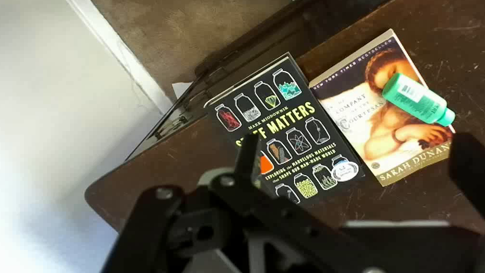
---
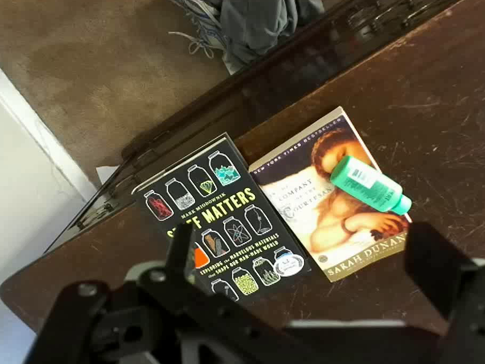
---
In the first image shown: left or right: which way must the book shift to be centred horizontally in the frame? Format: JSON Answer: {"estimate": "left"}
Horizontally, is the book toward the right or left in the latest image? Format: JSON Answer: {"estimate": "right"}
